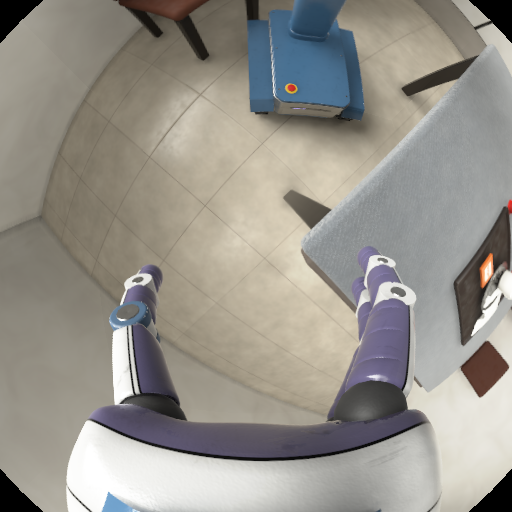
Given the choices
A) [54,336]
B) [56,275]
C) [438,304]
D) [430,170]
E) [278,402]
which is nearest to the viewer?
[430,170]

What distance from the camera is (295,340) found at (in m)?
1.417

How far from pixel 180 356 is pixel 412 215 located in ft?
5.715

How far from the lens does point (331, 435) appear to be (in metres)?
0.024

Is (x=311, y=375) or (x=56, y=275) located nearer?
(x=56, y=275)

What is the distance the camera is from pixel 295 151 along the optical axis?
0.920 m

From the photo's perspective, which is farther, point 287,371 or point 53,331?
point 287,371

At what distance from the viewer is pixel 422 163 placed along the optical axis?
10.40 inches

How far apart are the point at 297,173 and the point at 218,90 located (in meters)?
0.630

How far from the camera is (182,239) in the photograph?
1122mm

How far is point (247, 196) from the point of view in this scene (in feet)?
3.350

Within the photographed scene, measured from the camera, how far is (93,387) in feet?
2.418

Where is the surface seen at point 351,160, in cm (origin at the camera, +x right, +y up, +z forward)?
(51.9, 51.9, 91.9)

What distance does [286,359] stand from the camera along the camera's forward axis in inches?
59.52

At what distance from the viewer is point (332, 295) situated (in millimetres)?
1250

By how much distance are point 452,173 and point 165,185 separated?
121.3 centimetres

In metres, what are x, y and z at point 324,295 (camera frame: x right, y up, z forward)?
(0.451, -0.260, 1.250)

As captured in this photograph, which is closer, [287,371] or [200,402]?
[200,402]

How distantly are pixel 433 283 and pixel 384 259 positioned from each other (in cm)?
47.2

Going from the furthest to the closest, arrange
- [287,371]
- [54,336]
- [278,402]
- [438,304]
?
[278,402] > [287,371] > [54,336] > [438,304]

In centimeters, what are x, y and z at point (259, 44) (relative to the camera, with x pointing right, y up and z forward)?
(1.6, 94.1, 53.3)

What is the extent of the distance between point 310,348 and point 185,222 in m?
1.311

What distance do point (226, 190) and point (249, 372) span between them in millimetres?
1517
